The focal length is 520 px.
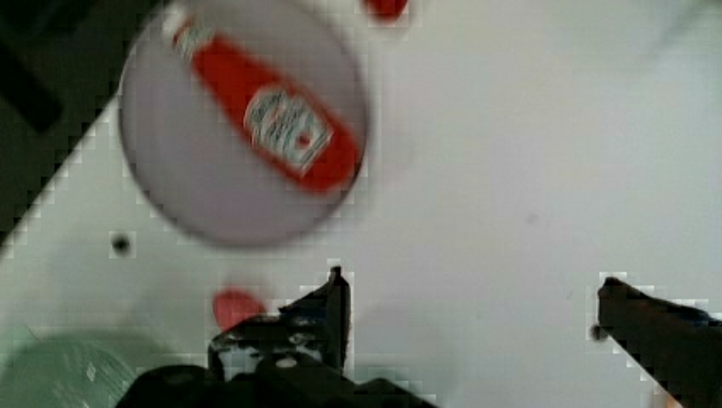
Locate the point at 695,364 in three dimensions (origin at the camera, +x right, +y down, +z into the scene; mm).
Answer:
(76, 39, 122)

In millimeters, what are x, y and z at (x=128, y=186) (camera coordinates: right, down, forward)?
(-225, -11, 493)

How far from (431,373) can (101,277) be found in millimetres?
323

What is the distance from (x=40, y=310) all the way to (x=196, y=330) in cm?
14.3

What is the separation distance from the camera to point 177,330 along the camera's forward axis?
49.0 cm

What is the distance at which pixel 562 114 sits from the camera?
1.752 ft

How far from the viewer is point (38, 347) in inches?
18.62

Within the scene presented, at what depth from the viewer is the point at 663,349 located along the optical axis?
13.6 centimetres

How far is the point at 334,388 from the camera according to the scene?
9.2 centimetres

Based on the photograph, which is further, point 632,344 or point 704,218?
point 704,218

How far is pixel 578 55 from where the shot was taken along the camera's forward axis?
537 millimetres

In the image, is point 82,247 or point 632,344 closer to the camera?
point 632,344

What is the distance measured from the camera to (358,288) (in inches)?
20.02

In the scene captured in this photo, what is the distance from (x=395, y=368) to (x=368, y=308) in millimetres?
62

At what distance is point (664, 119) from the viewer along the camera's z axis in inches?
21.14

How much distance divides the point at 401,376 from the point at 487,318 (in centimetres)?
10.2

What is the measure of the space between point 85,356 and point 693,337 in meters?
0.495

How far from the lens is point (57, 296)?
48.5 cm

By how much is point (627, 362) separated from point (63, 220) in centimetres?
56.0

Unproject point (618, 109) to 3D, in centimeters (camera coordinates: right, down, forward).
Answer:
(25.4, -9.0, 53.6)

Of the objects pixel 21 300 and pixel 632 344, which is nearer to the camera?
pixel 632 344
